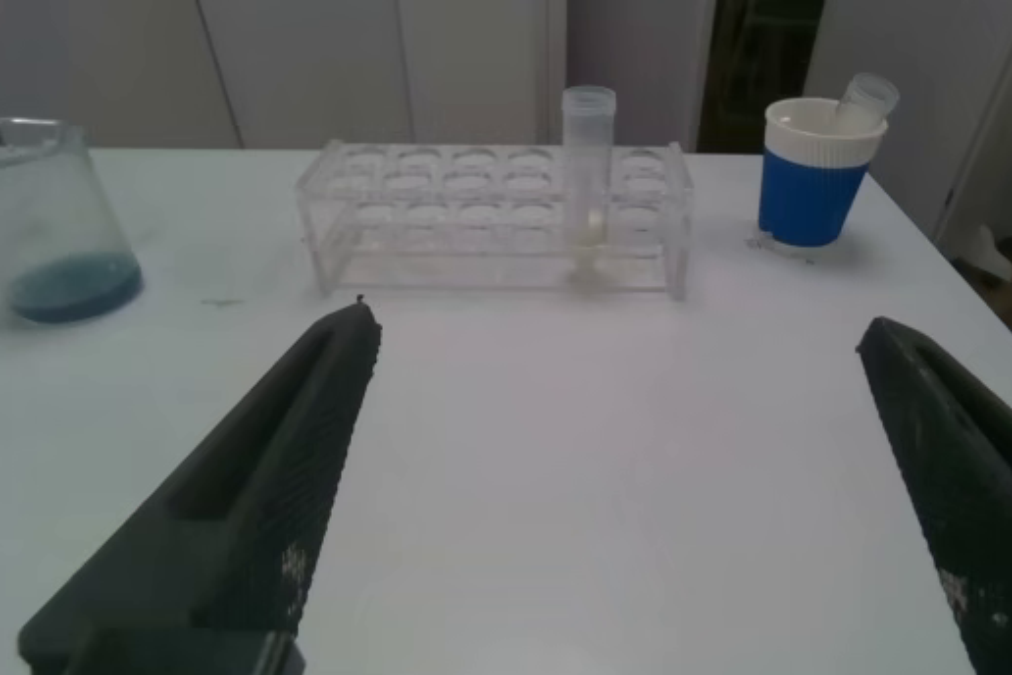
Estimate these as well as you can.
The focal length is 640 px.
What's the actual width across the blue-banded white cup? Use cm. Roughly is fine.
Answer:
7
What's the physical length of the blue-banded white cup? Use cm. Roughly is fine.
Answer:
10
